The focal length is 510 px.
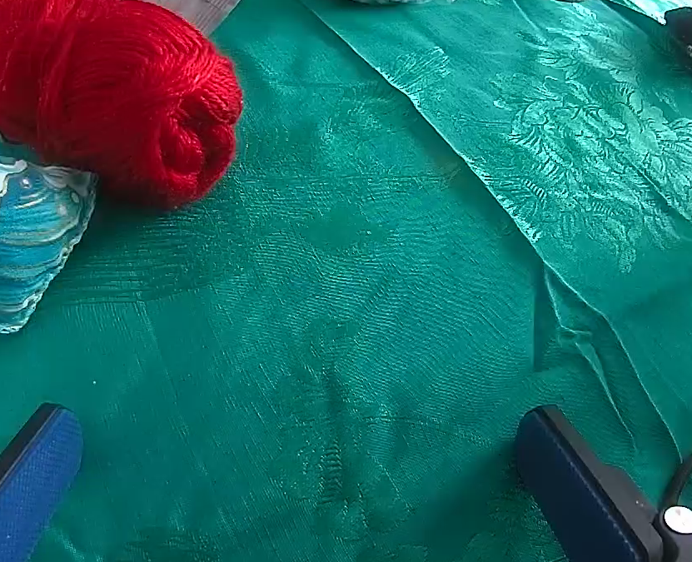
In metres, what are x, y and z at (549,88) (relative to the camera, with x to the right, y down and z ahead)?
(0.092, -0.084, 0.205)

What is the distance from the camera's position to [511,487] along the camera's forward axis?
0.359ft

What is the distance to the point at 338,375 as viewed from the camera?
0.12 metres

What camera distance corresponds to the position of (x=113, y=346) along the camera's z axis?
0.12 metres

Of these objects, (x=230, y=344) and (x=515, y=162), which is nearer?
(x=230, y=344)

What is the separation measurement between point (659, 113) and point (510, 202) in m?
0.12

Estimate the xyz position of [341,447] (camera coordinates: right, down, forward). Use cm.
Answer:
(0.0, 3.8, 11.3)

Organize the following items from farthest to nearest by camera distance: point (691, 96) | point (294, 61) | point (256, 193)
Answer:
1. point (691, 96)
2. point (294, 61)
3. point (256, 193)

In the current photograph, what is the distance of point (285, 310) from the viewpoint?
133mm

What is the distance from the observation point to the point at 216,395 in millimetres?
118

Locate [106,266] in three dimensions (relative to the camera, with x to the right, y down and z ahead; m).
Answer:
(-0.068, -0.004, 0.136)

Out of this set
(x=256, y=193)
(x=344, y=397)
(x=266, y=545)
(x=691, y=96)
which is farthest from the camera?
(x=691, y=96)

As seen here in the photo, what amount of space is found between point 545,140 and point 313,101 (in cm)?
9.1

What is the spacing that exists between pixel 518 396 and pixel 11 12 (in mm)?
191

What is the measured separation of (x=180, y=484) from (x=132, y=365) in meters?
0.03

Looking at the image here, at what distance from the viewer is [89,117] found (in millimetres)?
115

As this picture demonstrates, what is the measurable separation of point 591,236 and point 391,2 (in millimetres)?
159

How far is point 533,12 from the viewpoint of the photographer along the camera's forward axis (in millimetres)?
255

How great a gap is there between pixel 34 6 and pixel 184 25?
5.6 centimetres

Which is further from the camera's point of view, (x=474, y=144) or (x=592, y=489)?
(x=474, y=144)

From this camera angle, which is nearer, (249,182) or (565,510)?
(565,510)

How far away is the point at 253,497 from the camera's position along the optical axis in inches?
4.12

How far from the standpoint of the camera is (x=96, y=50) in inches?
4.47
